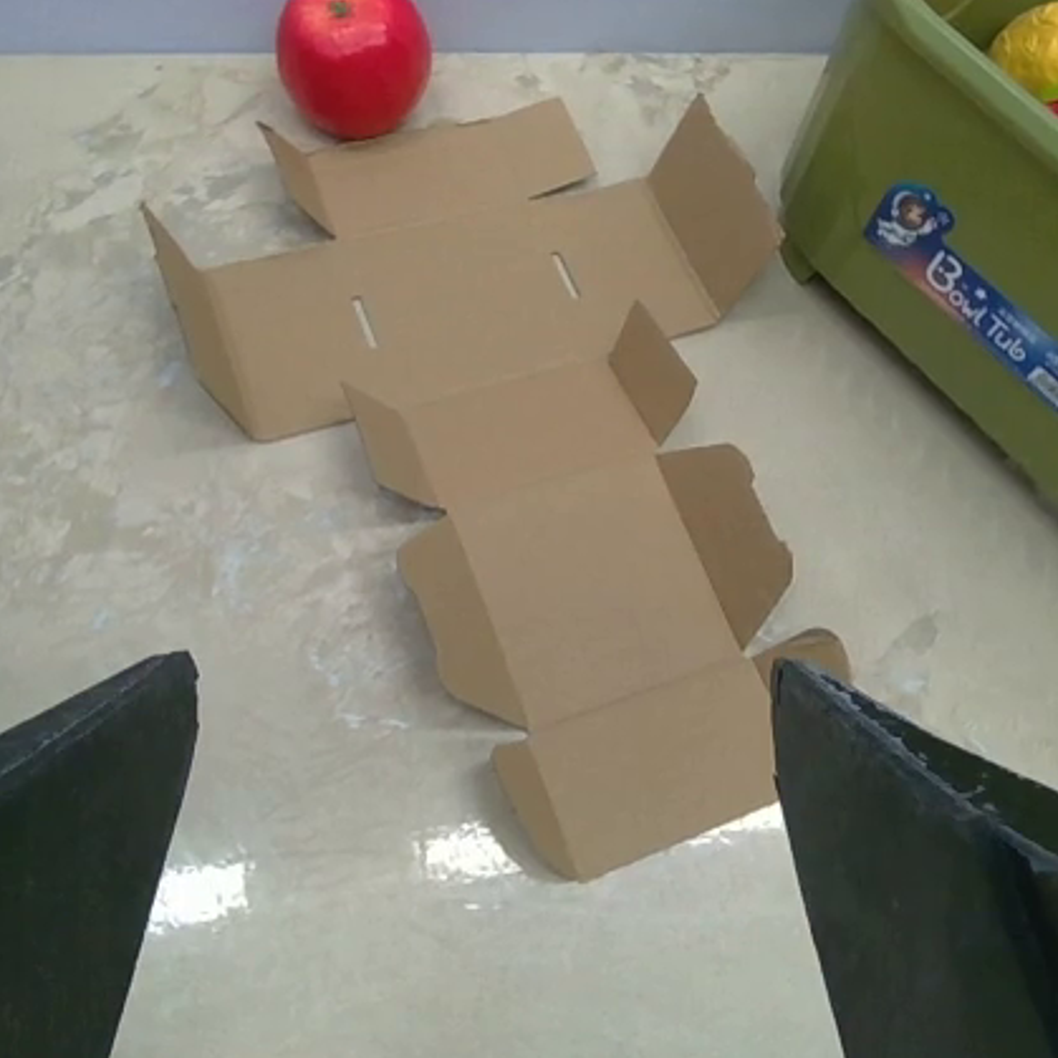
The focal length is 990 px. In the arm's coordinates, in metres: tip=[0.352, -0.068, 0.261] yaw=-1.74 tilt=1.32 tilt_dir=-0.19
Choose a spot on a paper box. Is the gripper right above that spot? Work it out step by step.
Paper box: pixel (518, 483)
Going straight down, the gripper lands at: (423, 885)
Gap right in the image ≈ 0.034 m
Gap up in the image ≈ 0.171 m
Image right, in the arm's axes = (cos(yaw), sin(yaw)) = (cos(-1.74), sin(-1.74)) = (-0.168, -0.986)
Image up, in the arm's axes = (-sin(yaw), cos(yaw)) = (0.986, -0.168)
Move = gap right * image right + gap up * image up = 0.034 * (-0.168, -0.986) + 0.171 * (0.986, -0.168) = (0.163, -0.062) m
New position = tip + move = (0.352, -0.068) + (0.163, -0.062) = (0.515, -0.130) m
Length of the move = sqrt(0.163^2 + (-0.062)^2) = 0.174 m
Lined up (within 0.02 m)? 0.174 >= 0.02, so no
